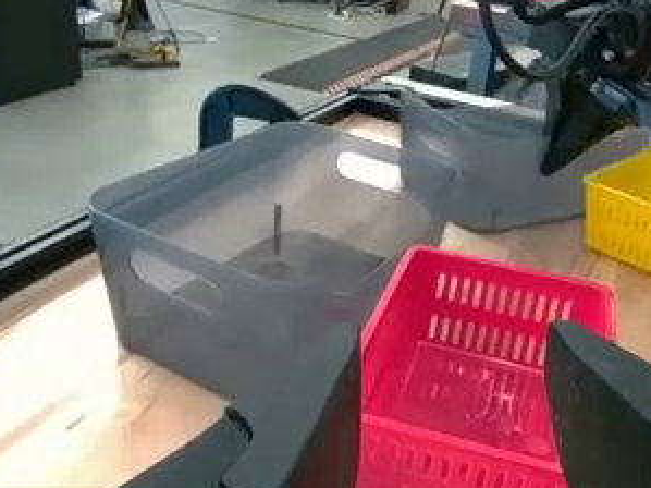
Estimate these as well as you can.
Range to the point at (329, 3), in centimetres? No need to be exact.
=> 472 cm
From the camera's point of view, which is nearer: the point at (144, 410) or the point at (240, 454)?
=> The point at (240, 454)
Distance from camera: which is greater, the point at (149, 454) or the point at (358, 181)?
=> The point at (358, 181)
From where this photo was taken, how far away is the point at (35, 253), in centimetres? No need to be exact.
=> 44 cm
